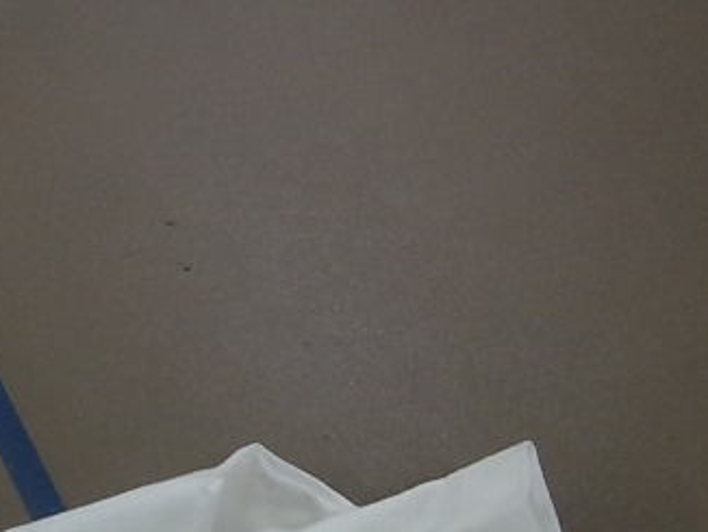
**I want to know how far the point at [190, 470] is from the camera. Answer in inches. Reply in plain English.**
From the viewpoint of this photo, the point at [190, 470] is 11.0in away.

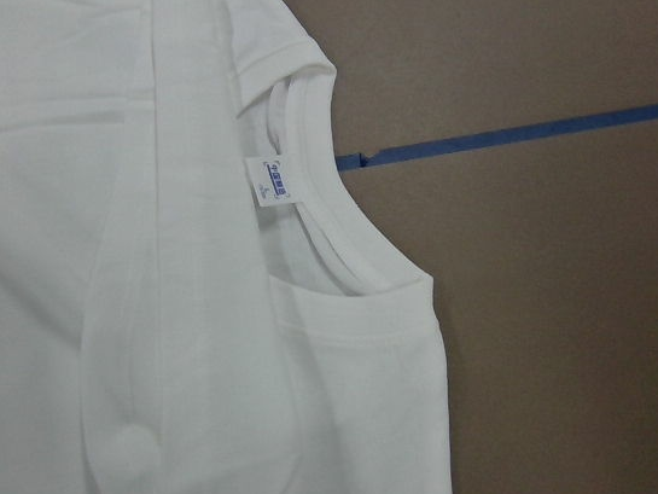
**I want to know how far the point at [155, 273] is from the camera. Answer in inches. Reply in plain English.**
From the viewpoint of this photo, the point at [155, 273] is 11.2in away.

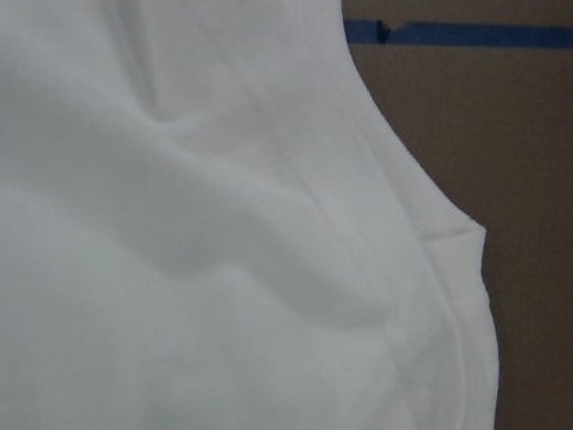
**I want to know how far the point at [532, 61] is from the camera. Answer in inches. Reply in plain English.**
From the viewpoint of this photo, the point at [532, 61] is 10.2in away.

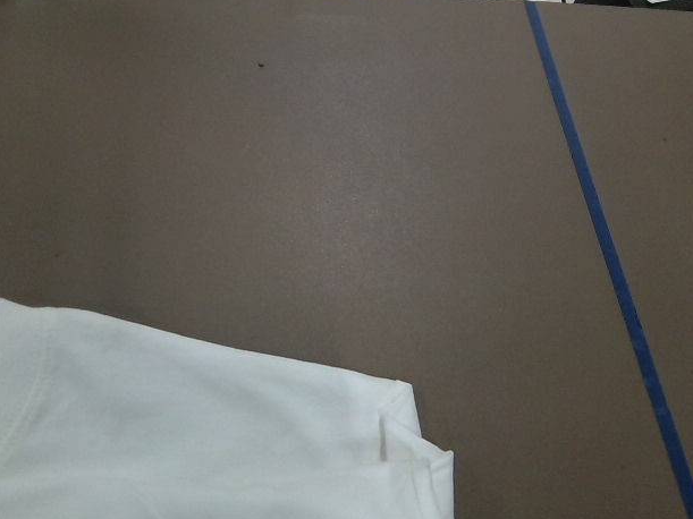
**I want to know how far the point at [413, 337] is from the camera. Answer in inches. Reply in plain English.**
From the viewpoint of this photo, the point at [413, 337] is 11.4in away.

